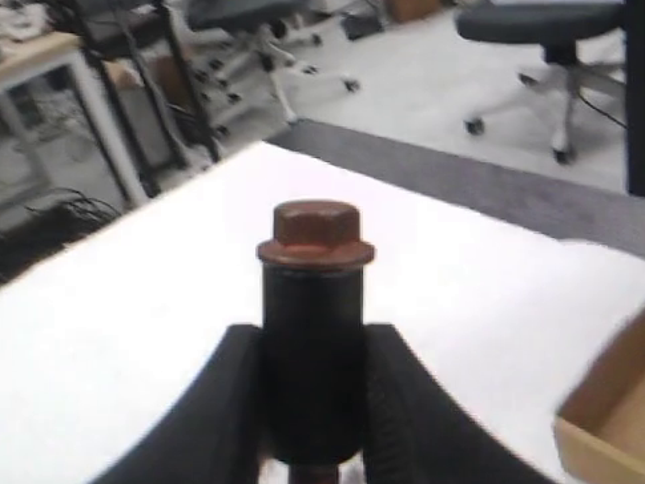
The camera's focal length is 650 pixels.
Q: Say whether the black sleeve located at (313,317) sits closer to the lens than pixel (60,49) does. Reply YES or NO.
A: YES
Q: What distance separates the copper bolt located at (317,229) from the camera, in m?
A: 0.11
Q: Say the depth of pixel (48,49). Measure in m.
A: 1.59
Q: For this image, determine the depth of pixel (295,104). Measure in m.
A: 2.76
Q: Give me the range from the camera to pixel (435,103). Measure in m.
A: 2.39
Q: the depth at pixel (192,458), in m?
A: 0.08
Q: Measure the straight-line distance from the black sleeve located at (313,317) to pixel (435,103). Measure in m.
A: 2.39
